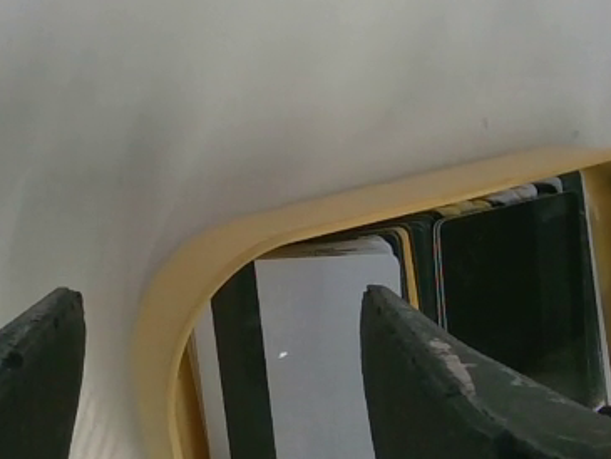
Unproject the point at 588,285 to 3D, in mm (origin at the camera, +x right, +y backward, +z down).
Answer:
(84, -228, 17)

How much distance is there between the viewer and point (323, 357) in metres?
0.19

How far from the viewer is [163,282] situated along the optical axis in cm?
19.3

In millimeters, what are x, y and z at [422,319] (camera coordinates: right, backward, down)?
(19, -125, 15)

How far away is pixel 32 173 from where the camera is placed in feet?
0.59

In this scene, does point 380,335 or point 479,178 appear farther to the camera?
point 479,178

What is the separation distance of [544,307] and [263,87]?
10.4cm

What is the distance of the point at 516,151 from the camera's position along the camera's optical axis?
25.4 centimetres

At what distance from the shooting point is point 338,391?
19.0 centimetres

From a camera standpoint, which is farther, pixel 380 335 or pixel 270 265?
pixel 270 265

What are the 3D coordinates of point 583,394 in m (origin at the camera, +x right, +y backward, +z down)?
(0.084, -0.231, 0.050)

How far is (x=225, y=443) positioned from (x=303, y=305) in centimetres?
4.6

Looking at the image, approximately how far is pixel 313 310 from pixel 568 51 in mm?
149

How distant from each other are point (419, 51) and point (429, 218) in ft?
0.22

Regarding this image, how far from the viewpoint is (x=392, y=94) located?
23.3 centimetres

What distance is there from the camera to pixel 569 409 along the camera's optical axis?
0.09 meters

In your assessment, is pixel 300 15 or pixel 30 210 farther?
pixel 300 15

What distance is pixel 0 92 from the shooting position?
0.17m

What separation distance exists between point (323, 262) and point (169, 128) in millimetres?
58

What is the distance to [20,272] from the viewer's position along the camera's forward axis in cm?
18.2

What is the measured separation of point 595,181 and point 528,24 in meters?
0.06

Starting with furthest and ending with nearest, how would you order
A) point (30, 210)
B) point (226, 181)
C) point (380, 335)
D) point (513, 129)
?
point (513, 129) → point (226, 181) → point (30, 210) → point (380, 335)

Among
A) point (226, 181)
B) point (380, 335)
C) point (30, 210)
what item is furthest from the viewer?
point (226, 181)
